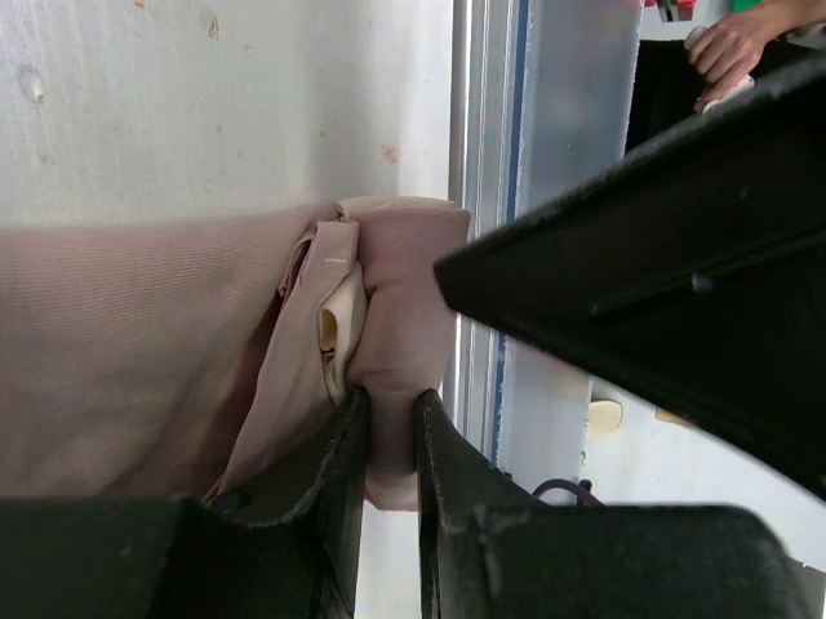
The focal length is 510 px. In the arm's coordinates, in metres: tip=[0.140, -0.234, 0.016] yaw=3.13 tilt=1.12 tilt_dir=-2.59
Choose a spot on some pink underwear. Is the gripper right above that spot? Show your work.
Pink underwear: pixel (402, 310)
Spot straight below the gripper: (352, 384)
Offset right in the picture ≈ -0.005 m (measured in the arm's xy plane; from this camera angle, the point appears right of the landing spot)
Offset up in the picture ≈ 0.030 m
Picture right, in the arm's axes = (cos(yaw), sin(yaw)) = (cos(3.13), sin(3.13)) = (-1.000, 0.012)
Picture up, in the arm's axes = (-sin(yaw), cos(yaw)) = (-0.012, -1.000)
Move = offset right × picture right + offset up × picture up = -0.005 × (-1.000, 0.012) + 0.030 × (-0.012, -1.000) = (0.005, -0.030) m
Target = tip + move = (0.140, -0.234) + (0.005, -0.030) = (0.145, -0.264) m
Distance to move = √(0.005² + (-0.030)²) = 0.030 m
Lined up (within 0.02 m)? 0.030 ≥ 0.02, so no
